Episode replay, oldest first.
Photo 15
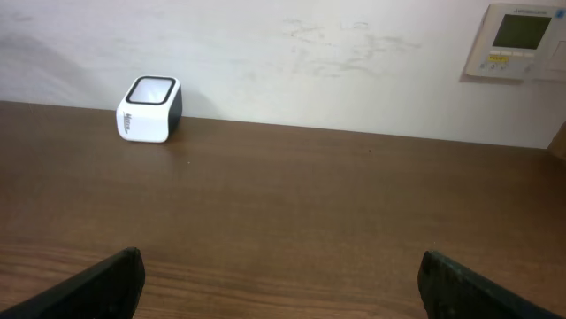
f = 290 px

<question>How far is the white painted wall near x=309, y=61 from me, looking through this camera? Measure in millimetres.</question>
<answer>roughly 572mm</answer>
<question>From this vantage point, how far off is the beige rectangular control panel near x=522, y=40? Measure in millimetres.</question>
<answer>roughly 534mm</answer>
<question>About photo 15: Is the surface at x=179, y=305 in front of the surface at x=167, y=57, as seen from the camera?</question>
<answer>yes</answer>
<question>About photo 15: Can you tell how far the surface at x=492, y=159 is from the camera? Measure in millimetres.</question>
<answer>roughly 577mm</answer>
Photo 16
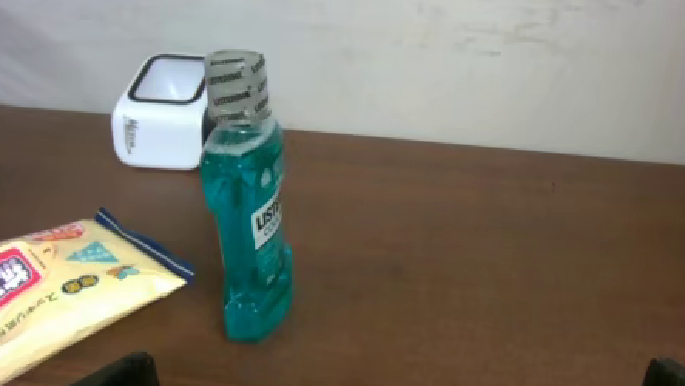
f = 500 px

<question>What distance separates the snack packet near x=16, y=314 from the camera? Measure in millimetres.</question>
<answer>roughly 306mm</answer>
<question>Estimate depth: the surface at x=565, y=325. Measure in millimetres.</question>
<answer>roughly 345mm</answer>
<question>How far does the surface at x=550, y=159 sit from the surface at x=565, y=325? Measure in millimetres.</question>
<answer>roughly 298mm</answer>
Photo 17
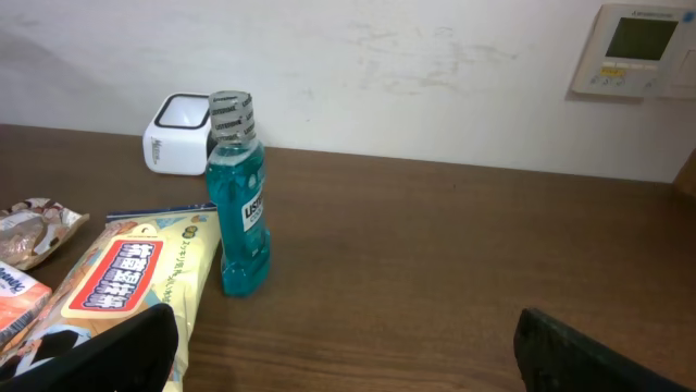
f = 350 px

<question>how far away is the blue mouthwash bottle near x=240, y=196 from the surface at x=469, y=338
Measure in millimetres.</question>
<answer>roughly 227mm</answer>
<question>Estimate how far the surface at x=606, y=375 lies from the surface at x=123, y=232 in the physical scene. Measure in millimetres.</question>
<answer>roughly 381mm</answer>
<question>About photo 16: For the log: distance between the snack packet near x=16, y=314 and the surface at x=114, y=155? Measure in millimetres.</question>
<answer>roughly 294mm</answer>
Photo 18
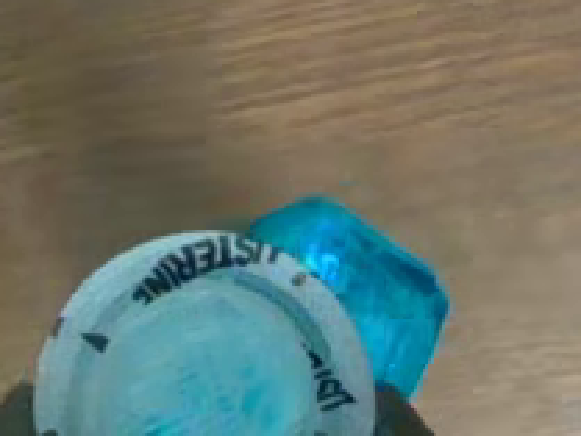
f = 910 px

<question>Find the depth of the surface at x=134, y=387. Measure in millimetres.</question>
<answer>roughly 83mm</answer>
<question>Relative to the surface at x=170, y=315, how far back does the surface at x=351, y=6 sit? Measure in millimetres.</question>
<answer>roughly 175mm</answer>
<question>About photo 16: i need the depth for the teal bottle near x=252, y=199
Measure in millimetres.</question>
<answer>roughly 284mm</answer>
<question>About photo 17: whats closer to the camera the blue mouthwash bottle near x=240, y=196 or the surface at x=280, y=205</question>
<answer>the blue mouthwash bottle near x=240, y=196</answer>
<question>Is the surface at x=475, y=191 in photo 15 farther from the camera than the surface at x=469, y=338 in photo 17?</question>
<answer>yes</answer>
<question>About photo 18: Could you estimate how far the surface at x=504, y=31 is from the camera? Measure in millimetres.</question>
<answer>roughly 255mm</answer>
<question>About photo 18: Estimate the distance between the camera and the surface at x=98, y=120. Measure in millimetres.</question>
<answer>roughly 268mm</answer>
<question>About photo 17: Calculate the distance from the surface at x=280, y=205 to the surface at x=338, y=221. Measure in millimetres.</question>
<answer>roughly 84mm</answer>
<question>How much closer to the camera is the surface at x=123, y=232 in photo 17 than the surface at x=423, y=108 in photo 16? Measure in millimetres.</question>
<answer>275mm</answer>
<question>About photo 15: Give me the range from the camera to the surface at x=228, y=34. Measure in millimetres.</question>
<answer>roughly 553mm</answer>
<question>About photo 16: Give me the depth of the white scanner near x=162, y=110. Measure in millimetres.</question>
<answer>roughly 521mm</answer>
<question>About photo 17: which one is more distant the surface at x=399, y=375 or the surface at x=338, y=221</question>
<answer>the surface at x=338, y=221</answer>
